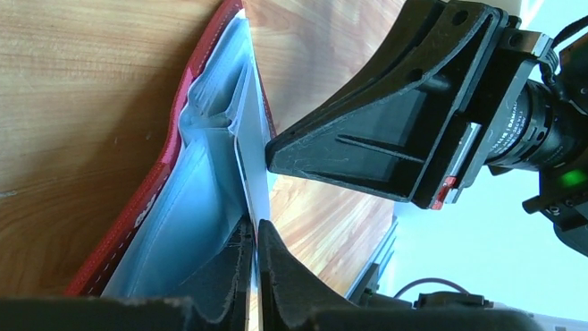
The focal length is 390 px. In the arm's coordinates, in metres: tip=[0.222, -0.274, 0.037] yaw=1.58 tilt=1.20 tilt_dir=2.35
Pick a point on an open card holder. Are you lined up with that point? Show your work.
Open card holder: pixel (170, 155)
Where the gripper would land if it went straight down: (187, 214)
Offset right in the picture ≈ -0.025 m
Offset up in the picture ≈ 0.028 m
Picture right, in the arm's axes = (cos(yaw), sin(yaw)) = (cos(1.58), sin(1.58)) = (-0.009, 1.000)
Picture up, in the arm's axes = (-sin(yaw), cos(yaw)) = (-1.000, -0.009)
Move = offset right × picture right + offset up × picture up = -0.025 × (-0.009, 1.000) + 0.028 × (-1.000, -0.009) = (-0.028, -0.025) m
Goal = tip + move = (0.222, -0.274) + (-0.028, -0.025) = (0.194, -0.299) m
Length of the move = √((-0.028)² + (-0.025)²) = 0.038 m
Lined up (within 0.02 m)? 0.038 ≥ 0.02, so no
